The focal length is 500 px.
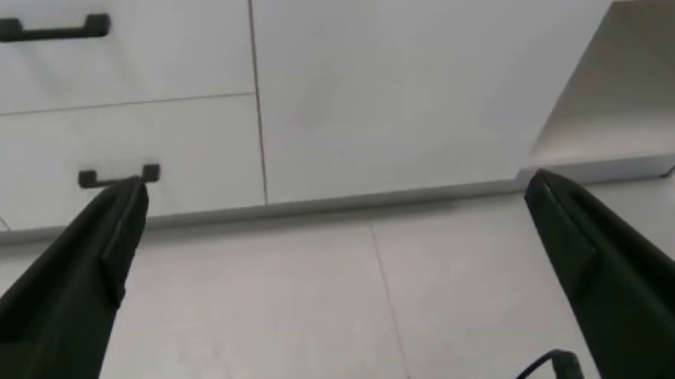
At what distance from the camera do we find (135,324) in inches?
27.95

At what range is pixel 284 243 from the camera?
0.823 metres

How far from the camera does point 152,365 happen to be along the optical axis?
26.57 inches

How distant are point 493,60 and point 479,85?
0.036m

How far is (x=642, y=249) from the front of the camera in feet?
0.328

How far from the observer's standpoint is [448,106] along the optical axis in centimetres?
65.0

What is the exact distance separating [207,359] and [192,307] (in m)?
0.086

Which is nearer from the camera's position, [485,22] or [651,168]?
[485,22]

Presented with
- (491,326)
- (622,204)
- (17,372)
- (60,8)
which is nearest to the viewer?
(17,372)

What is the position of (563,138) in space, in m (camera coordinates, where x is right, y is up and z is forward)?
(0.365, 0.080, 0.846)

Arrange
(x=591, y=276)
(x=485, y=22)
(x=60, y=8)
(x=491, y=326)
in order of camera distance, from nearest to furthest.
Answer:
(x=591, y=276)
(x=60, y=8)
(x=485, y=22)
(x=491, y=326)

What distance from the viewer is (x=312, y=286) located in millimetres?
777

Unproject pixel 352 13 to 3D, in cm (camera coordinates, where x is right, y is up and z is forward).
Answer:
(1.4, 17.5, 51.7)

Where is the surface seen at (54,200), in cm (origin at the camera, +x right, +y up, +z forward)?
(-37.2, -1.4, 64.0)

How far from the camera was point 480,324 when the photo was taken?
760mm

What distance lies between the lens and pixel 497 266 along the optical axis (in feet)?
2.723

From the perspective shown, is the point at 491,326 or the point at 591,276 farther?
the point at 491,326

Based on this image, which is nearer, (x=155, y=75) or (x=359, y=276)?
(x=155, y=75)

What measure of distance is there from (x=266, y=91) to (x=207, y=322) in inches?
14.15

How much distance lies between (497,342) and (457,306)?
0.253 feet

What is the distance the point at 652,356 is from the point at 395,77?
1.744 ft

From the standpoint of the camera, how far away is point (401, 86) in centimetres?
60.7

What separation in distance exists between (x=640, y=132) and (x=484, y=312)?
405 millimetres
